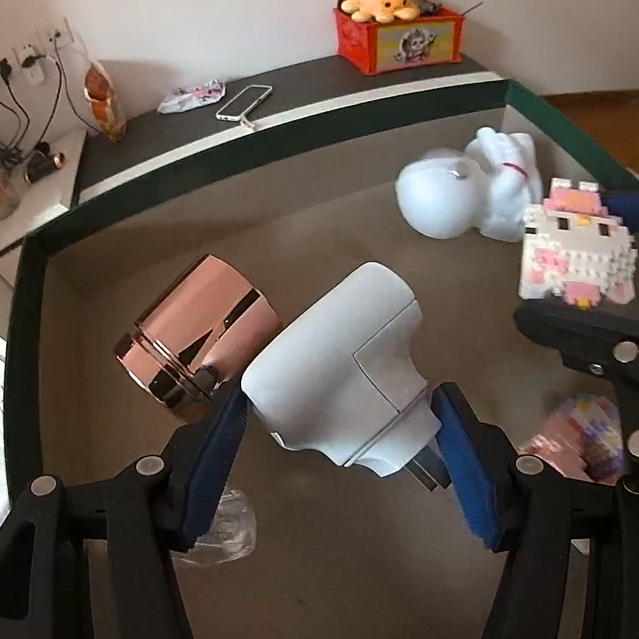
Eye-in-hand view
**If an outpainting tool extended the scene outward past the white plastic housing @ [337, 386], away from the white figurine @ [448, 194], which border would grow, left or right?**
Left.

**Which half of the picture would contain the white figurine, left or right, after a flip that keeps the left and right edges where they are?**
Right.

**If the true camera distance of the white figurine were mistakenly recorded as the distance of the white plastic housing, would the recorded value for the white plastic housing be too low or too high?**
Too high.

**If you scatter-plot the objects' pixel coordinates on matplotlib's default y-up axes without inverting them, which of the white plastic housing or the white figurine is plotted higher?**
The white plastic housing.

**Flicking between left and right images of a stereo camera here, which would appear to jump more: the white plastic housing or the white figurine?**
The white plastic housing.

